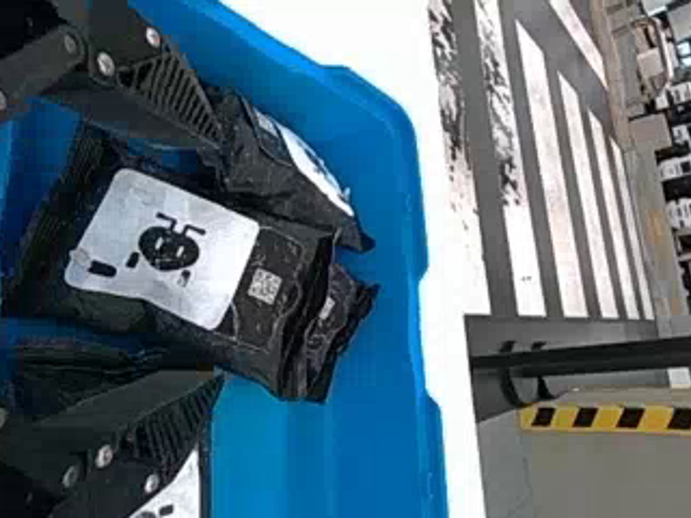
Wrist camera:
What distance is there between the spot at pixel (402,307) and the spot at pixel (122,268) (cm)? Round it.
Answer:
around 16 cm
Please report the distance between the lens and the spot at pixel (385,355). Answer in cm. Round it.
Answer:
around 29 cm
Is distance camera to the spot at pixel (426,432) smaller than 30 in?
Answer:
yes
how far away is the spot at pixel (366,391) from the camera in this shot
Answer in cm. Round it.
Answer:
around 29 cm
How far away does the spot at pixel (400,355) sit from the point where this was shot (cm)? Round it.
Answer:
around 29 cm
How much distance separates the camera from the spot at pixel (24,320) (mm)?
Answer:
around 197 mm
